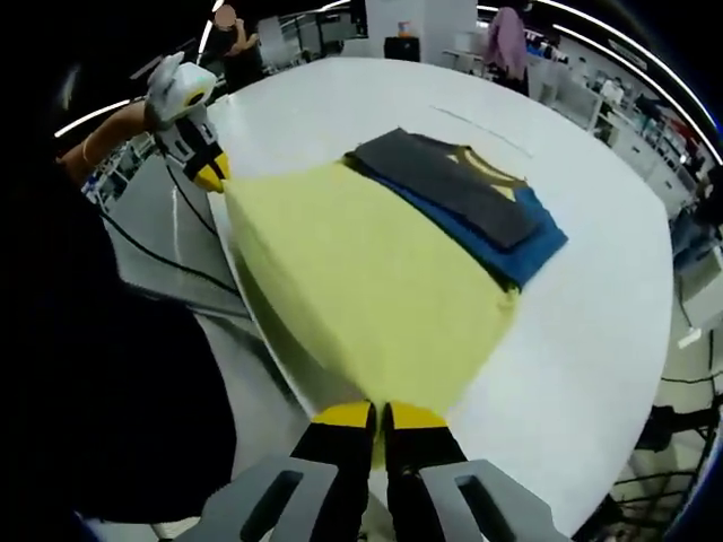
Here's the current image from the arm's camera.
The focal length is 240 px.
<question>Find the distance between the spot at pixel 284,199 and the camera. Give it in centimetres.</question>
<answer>25.7 cm</answer>
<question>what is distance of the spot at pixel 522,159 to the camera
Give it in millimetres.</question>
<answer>357 mm</answer>
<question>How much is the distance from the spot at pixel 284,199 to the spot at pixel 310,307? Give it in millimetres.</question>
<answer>158 mm</answer>
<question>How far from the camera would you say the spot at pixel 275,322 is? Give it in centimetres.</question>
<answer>24.1 cm</answer>
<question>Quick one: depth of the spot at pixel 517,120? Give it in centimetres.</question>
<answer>45.3 cm</answer>
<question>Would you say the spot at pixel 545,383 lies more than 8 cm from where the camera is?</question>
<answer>yes</answer>
